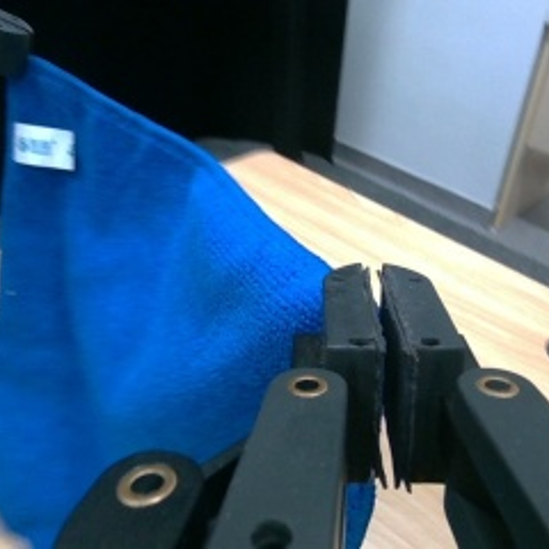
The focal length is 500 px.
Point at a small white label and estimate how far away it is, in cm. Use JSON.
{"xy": [42, 142], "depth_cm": 22.5}
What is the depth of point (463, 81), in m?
1.579
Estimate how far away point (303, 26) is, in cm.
152.9
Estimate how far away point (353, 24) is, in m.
1.736
